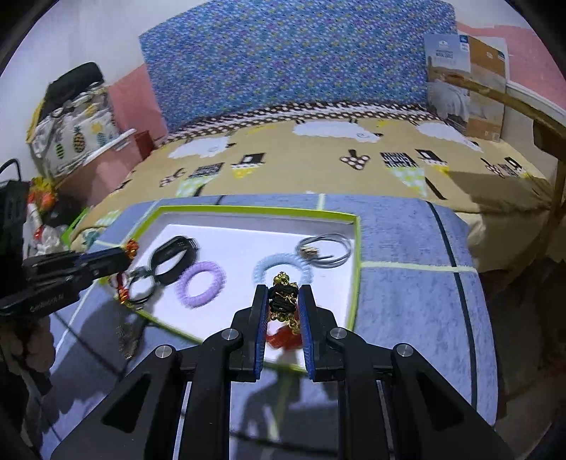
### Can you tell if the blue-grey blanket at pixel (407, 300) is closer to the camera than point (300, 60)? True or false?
true

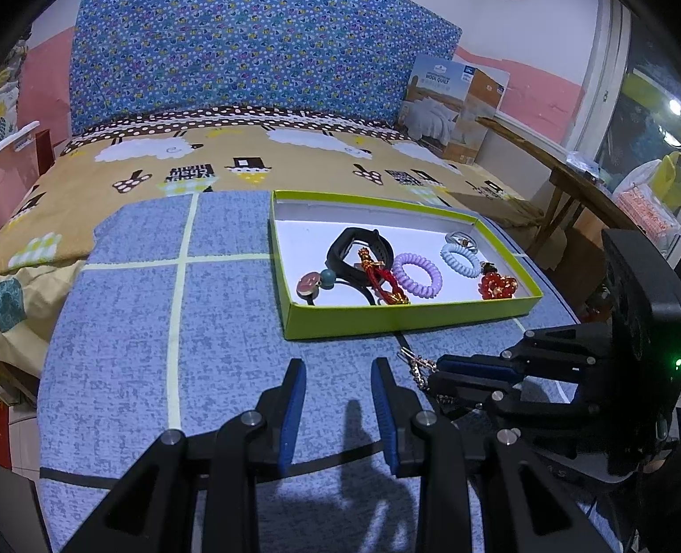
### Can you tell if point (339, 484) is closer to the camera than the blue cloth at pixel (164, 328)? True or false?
true

